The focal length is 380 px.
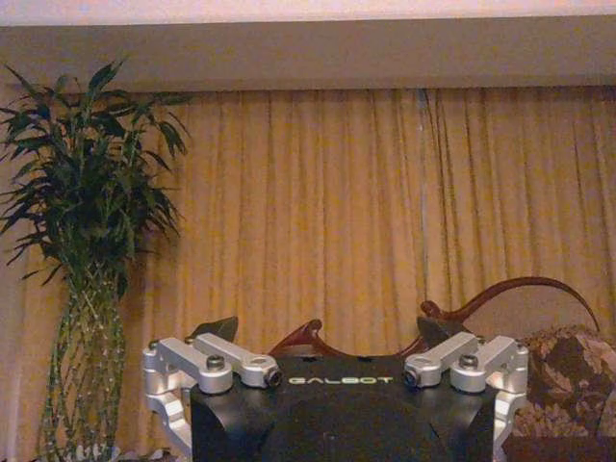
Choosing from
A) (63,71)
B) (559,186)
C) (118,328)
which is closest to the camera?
(118,328)

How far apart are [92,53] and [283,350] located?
71.37 inches

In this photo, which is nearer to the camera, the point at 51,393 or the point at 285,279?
the point at 51,393

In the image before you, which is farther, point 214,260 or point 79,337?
point 214,260

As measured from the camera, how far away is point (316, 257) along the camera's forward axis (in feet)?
7.805

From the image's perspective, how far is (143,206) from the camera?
5.983 ft

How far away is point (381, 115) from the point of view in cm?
249.5

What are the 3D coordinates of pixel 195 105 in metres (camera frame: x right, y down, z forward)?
(-0.757, -0.866, 2.485)

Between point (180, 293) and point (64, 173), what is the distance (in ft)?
3.279

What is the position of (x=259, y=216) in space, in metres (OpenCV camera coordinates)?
(-0.325, -0.129, 2.411)

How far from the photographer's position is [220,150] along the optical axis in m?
2.466

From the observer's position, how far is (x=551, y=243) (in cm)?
240.1

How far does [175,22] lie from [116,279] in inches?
49.40

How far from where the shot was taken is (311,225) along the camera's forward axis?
7.881ft

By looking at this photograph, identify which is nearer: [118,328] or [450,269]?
[118,328]

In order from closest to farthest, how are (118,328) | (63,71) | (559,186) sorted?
(118,328)
(63,71)
(559,186)

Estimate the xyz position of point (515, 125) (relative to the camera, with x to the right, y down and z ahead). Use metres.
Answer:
(1.369, -0.740, 2.505)

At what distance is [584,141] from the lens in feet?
8.170

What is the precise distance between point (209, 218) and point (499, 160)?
6.321ft

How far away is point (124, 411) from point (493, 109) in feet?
9.965

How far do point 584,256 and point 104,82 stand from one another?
2882 mm

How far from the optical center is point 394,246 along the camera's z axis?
2.365m

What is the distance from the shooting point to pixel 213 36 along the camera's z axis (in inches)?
71.95
